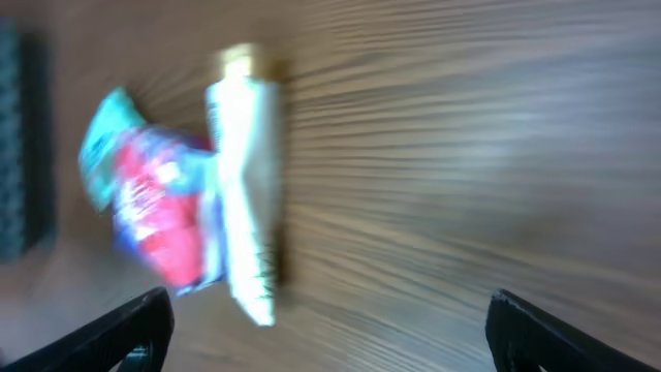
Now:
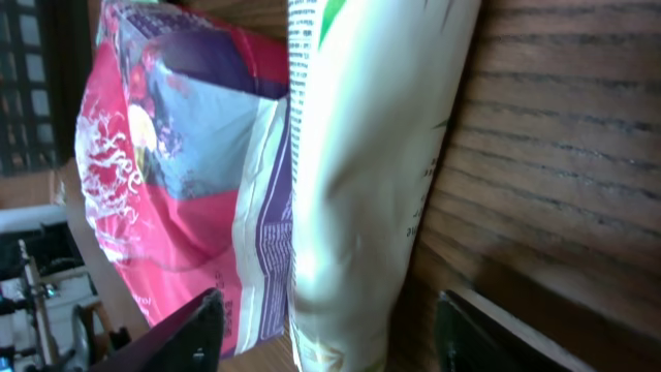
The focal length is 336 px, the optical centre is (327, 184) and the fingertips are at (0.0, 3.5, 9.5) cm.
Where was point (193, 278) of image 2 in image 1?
[191, 231]
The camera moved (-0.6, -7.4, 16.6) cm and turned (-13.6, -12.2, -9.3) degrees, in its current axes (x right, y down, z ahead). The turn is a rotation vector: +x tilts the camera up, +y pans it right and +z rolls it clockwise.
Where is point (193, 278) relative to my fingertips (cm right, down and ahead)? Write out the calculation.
In image 1: (191, 231)
Lens distortion: small
Corrected for the turn = (191, 231) rotated by (13.6, 12.2, 9.3) degrees = (269, 135)
Disparity in y = 135 − 278 = -143 px
Pixels from centre = 135 − 184 = -49 px
Depth = (focal length × move down − pixels from centre × move ahead) / disparity = (336 × (-7.4) − (-49) × 16.6) / (-143) = (-2486.4 − (-813.4)) / (-143) = -1673 / (-143) = 11.7 cm
Right of the camera = (x − centre x) × depth / focal length = (193 − 327) × 11.7 / 336 = -4.7 cm
Down from the camera = (y − centre y) × depth / focal length = (278 − 184) × 11.7 / 336 = 3.3 cm
Offset = (right, down, depth) − fingertips = (-4.7, 3.3, 11.7) − (0.0, 3.5, 9.5) = (-4.7, -0.2, 2.2) cm
Would the fingertips close on that exact spot? no
